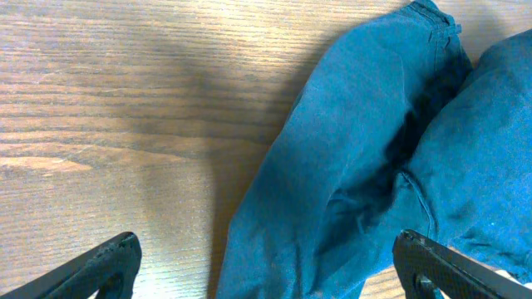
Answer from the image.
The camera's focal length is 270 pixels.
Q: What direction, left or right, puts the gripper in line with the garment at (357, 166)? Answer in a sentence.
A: Relative to my fingers, the garment at (357, 166) is on my right.
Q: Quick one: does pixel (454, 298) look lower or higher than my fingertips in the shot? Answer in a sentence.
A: In the shot, pixel (454, 298) appears lower than the fingertips.
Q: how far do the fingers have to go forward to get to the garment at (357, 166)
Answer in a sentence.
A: Looking down the gripper's axis, the fingertips are behind the garment at (357, 166) by 0.115 m.
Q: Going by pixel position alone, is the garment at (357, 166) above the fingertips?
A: Yes.
